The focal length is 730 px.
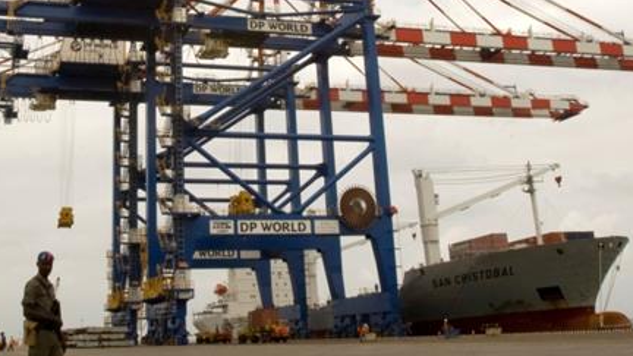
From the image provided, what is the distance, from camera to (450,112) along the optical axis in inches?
1750

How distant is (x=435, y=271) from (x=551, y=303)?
241 inches

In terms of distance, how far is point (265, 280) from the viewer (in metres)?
47.0

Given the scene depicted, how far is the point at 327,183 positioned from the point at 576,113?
729 inches

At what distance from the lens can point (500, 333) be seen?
1096 inches

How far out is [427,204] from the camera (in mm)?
40948

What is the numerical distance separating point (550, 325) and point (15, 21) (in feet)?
85.2

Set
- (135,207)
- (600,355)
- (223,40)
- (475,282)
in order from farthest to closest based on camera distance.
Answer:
(135,207), (223,40), (475,282), (600,355)

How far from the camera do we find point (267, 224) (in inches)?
1288

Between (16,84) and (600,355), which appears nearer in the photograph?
(600,355)

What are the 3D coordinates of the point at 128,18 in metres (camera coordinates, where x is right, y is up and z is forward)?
(-8.44, 7.16, 32.73)

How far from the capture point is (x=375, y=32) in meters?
35.5

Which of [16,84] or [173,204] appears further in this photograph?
[16,84]

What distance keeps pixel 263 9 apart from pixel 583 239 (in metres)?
23.3

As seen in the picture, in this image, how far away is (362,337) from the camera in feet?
97.7

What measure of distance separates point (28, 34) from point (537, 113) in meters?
29.4

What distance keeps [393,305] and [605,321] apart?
28.4 feet

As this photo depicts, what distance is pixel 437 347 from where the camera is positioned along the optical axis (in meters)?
18.1

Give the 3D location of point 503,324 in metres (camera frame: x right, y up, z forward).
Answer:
(7.55, -5.92, 29.55)

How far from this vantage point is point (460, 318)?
104 ft

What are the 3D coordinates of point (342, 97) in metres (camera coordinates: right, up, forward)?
(1.55, 4.87, 44.21)

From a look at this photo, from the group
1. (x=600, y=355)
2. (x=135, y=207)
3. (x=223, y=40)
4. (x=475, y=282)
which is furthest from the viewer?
(x=135, y=207)

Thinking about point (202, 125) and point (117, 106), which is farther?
point (117, 106)
